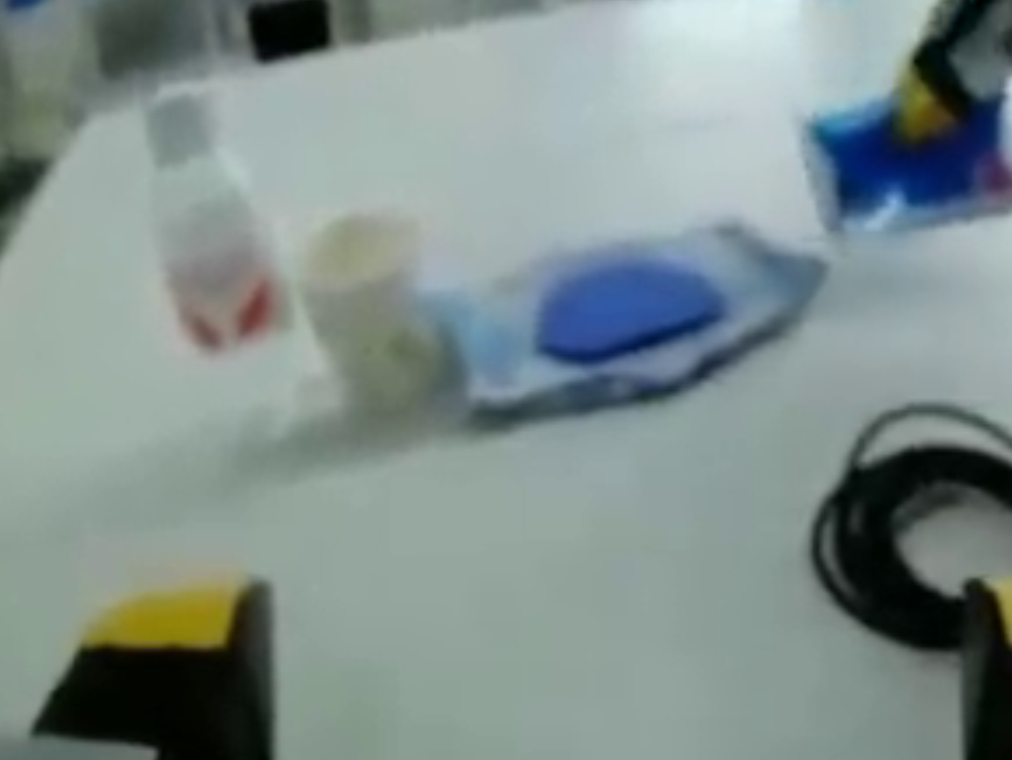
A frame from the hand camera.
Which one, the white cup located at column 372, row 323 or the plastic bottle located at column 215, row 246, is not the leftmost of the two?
The white cup.
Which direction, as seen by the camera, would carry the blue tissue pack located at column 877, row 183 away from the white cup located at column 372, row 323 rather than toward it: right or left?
Right.
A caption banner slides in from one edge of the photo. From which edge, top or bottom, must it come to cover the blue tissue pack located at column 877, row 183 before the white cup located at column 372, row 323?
Top.
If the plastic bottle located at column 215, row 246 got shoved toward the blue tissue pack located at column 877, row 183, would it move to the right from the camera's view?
Yes.
